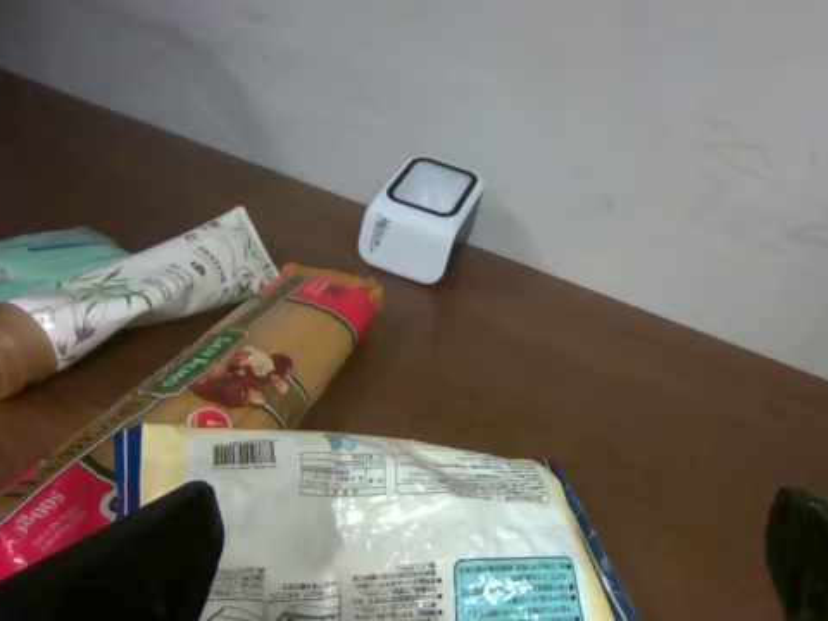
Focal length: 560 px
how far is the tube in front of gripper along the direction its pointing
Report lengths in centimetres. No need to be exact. 19 centimeters.
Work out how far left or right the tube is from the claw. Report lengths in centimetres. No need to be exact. I'd say 25 centimeters left.
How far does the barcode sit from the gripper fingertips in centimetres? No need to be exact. The gap is 19 centimeters.
